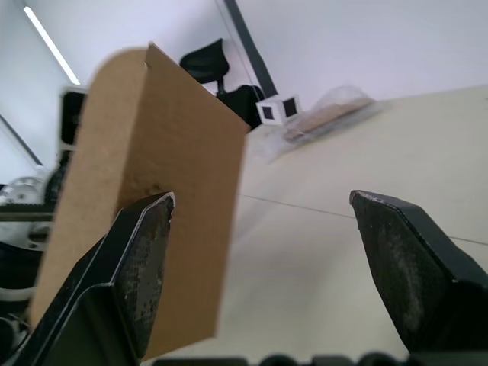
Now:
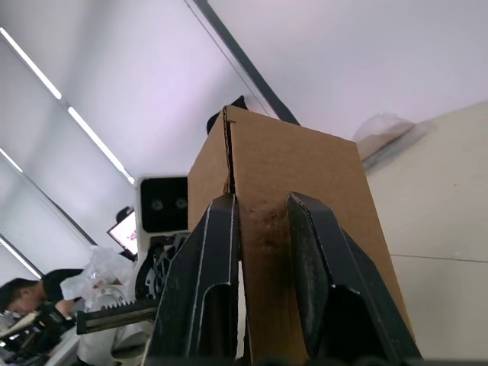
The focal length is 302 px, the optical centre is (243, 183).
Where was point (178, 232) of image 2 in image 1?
hidden
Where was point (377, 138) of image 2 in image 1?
[337, 107]
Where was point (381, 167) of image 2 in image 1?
[334, 134]
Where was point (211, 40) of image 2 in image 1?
out of view
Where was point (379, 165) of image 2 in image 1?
[333, 133]
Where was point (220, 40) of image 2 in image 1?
out of view
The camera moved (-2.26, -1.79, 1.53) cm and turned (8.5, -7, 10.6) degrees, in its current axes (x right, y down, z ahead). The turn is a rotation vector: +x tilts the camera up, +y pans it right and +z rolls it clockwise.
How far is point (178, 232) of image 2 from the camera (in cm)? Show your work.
Same point in image 1: hidden, so can't triangulate
Estimated depth ≈ 22.4 cm
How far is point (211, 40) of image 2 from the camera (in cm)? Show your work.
Same point in image 1: out of view, so can't triangulate
Estimated depth ≈ 119.2 cm
